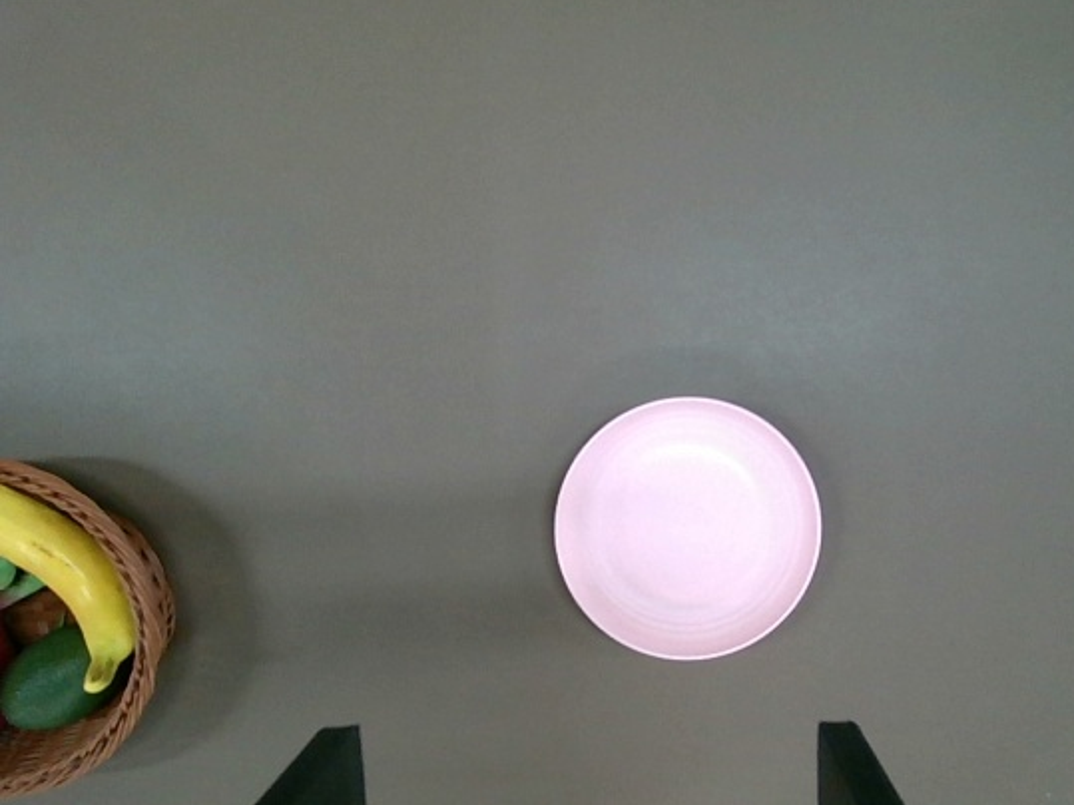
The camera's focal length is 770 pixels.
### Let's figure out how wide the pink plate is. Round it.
Approximately 19 centimeters.

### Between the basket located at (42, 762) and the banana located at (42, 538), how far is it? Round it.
Approximately 17 centimeters.

